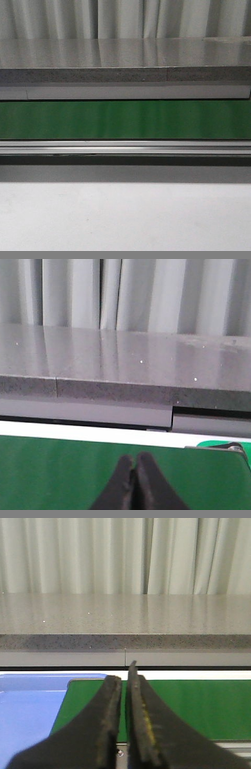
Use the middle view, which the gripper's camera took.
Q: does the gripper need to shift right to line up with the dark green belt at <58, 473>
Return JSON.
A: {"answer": false}
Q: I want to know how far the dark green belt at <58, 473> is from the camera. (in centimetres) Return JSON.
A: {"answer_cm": 35.2}
